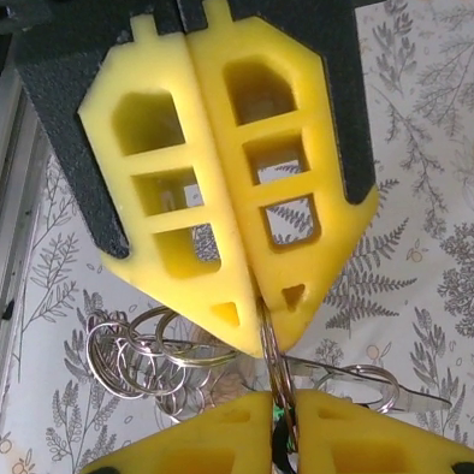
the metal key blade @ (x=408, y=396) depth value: 281 millimetres
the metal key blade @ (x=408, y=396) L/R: Right
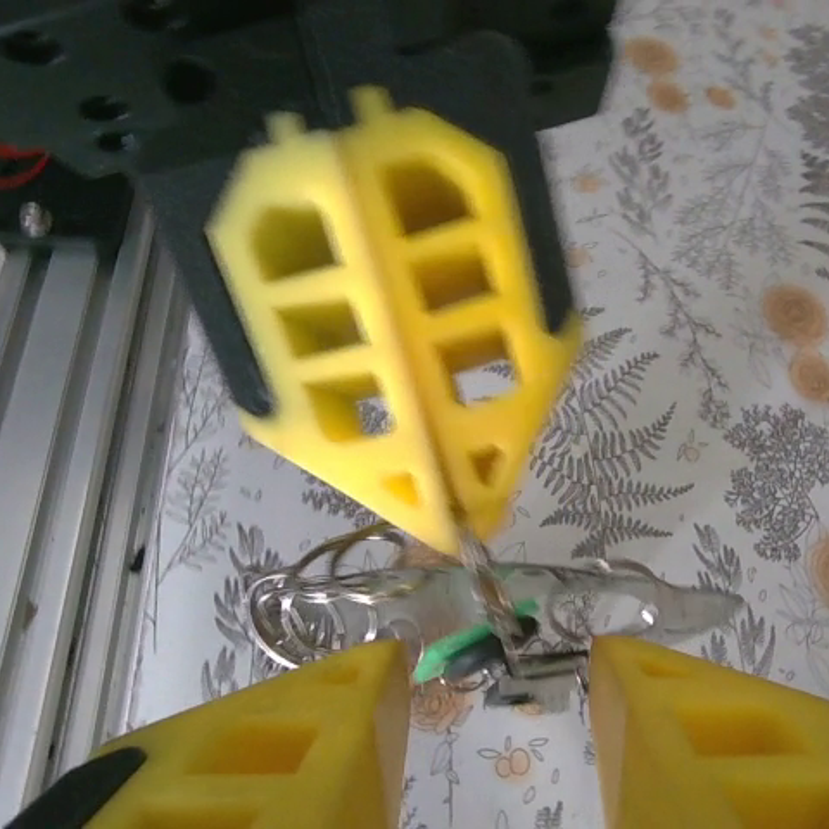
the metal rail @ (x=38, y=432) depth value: 284 millimetres
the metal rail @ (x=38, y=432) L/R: Left
